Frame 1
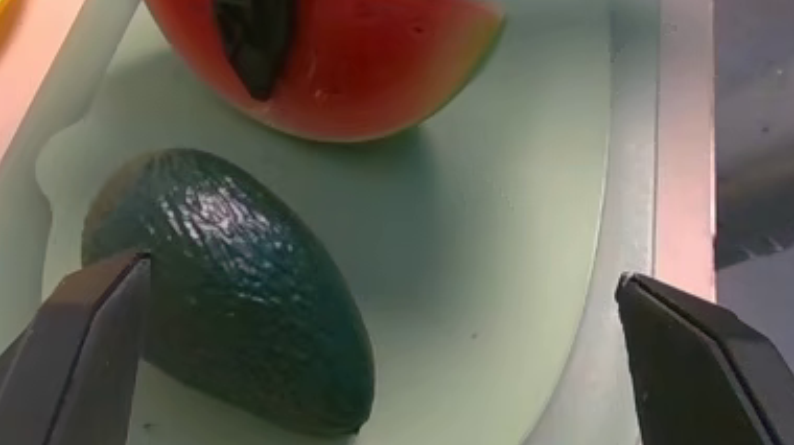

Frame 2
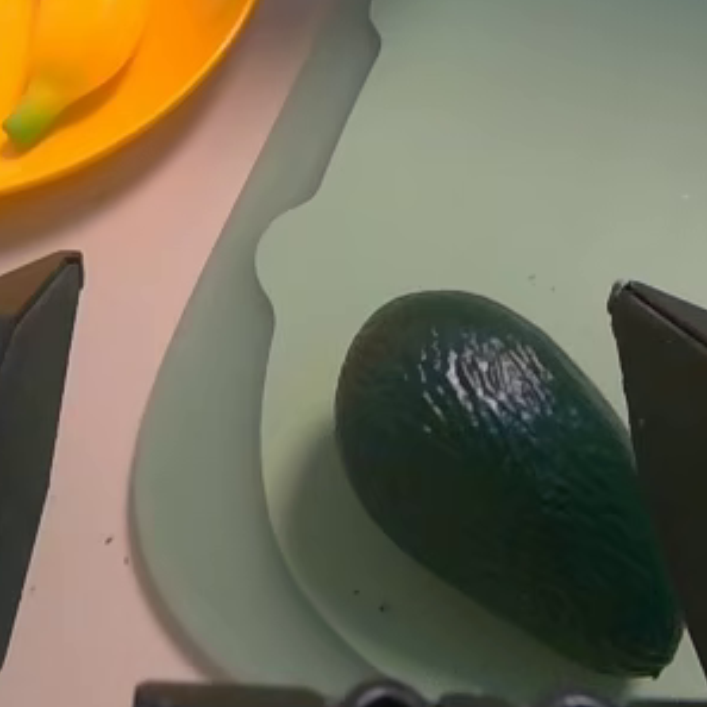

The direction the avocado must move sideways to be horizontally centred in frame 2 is left.
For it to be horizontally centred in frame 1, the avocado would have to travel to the right.
